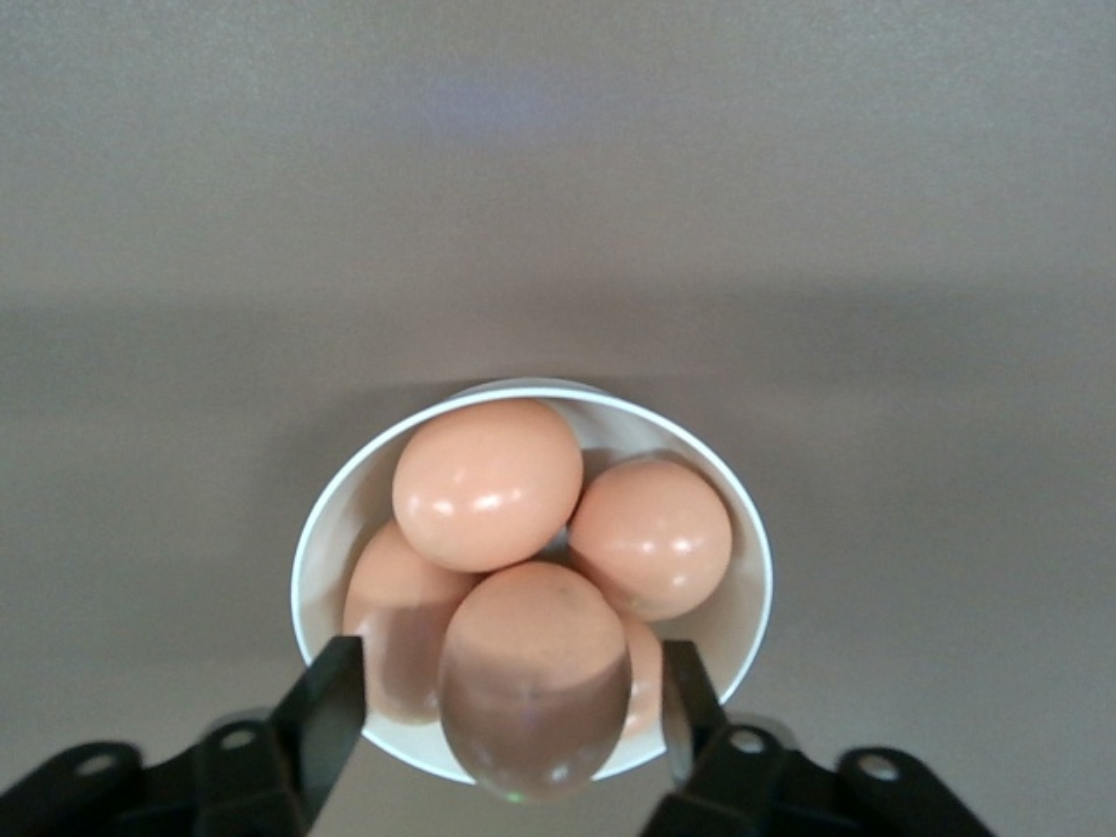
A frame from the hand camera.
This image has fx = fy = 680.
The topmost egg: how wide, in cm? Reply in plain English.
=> The true width of the topmost egg is 4.1 centimeters.
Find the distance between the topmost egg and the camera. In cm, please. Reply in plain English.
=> Measured from the camera, the topmost egg is 13.6 centimeters away.
